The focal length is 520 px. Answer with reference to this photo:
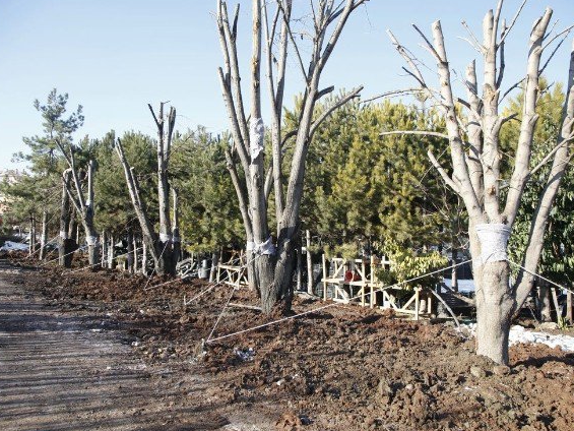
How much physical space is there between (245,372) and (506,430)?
247cm

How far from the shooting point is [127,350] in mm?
6259

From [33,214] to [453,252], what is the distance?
23.5 meters

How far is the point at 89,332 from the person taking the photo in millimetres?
7197

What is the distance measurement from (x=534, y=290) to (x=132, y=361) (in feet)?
39.5

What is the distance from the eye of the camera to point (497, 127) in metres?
5.55

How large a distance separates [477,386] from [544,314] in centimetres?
979

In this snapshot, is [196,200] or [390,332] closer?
[390,332]

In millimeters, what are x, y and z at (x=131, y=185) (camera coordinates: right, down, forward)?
(-4466, -860, 14958)

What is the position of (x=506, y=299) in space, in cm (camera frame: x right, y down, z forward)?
(226, 86, 529)

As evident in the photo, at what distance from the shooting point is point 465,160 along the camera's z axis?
19.4 feet

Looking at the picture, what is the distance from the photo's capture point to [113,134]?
1053 inches

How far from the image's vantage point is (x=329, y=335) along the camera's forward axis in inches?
263

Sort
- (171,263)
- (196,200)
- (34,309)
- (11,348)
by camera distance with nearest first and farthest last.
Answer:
(11,348)
(34,309)
(171,263)
(196,200)

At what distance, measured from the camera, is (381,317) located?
27.6 feet

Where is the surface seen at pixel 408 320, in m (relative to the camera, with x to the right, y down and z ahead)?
(2.05, 1.77, 8.65)

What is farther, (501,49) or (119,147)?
(119,147)

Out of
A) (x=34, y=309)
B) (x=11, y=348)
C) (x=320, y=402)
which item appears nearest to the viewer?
(x=320, y=402)

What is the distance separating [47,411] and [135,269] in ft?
64.0

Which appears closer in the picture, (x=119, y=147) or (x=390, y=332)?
(x=390, y=332)

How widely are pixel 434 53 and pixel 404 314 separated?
7.30 meters

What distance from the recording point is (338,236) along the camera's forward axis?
16675mm

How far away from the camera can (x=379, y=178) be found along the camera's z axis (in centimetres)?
1453
